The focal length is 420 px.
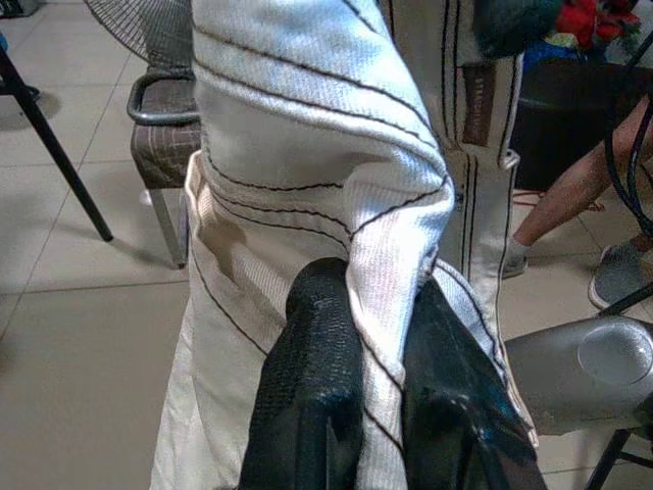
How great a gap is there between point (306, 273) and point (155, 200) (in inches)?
36.08

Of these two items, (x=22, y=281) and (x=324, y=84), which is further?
(x=22, y=281)

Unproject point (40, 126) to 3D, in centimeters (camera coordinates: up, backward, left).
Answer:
(25.7, -85.8, 61.0)

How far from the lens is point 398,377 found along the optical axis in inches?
2.41

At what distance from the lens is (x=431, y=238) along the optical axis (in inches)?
2.68

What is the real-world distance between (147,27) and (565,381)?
3.298ft

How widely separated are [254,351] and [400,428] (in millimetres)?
77

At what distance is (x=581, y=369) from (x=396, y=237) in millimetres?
352

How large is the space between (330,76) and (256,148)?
0.03 metres

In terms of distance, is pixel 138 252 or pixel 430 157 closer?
pixel 430 157

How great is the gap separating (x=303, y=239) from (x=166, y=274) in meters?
1.01

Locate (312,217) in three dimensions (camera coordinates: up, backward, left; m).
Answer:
(0.007, -0.092, 0.004)

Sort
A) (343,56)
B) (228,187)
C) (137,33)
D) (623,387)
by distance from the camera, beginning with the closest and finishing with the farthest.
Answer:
(343,56), (228,187), (623,387), (137,33)

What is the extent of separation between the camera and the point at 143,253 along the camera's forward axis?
1.05m

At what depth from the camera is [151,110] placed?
0.87m

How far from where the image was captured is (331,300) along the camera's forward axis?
67 mm

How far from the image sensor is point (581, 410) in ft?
1.11

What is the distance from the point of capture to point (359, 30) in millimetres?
66

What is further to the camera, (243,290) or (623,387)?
(623,387)

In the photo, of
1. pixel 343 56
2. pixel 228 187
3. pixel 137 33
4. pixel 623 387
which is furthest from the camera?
pixel 137 33

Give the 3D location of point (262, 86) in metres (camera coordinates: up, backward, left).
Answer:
(0.028, -0.071, 0.011)

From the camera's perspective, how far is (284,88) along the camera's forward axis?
0.226ft

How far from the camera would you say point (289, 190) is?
0.10m
